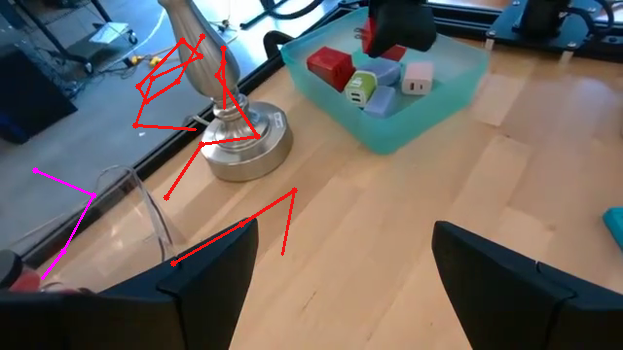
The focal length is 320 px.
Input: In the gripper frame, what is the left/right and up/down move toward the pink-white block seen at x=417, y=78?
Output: To point right at the pink-white block seen at x=417, y=78, I need to shift 0.136m to the right and 0.036m up.
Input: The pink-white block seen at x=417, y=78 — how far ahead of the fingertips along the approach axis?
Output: The axial distance from the jaws to the pink-white block seen at x=417, y=78 is 0.378m.
